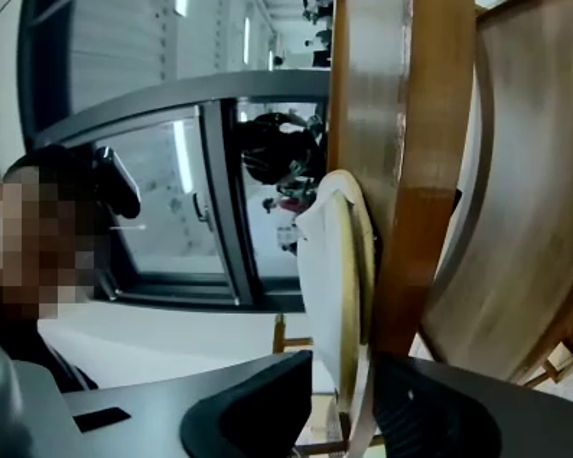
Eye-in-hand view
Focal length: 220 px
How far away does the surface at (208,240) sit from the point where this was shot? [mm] It's roughly 1021 millimetres from the lens.
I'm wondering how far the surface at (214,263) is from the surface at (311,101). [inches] Around 33.0 inches.
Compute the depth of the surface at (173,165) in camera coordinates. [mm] That's 862 millimetres.
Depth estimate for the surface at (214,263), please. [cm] 108.8 centimetres from the camera.
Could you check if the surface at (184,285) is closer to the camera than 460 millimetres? no
